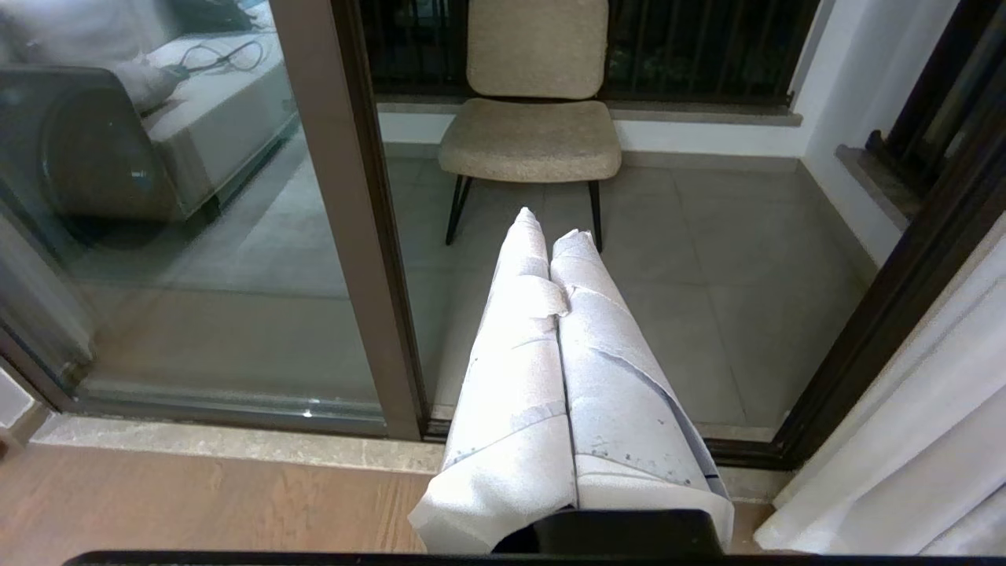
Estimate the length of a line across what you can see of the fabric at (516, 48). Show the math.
Physical size ≈ 53.5 cm
Opposite edges: (467, 47), (605, 50)
Apparent size = √((605 - 467)² + (50 - 47)²) = 138 px
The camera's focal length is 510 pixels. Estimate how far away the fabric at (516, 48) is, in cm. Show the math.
Depth = focal length × physical size / apparent size = 510 × 53.5 / 138 = 197.7 cm
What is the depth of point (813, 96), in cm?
209.3
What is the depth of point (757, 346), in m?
1.57
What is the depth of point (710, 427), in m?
1.37
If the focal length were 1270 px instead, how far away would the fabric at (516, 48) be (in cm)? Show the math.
Depth = focal length × physical size / apparent size = 1270 × 53.5 / 138 = 492.4 cm
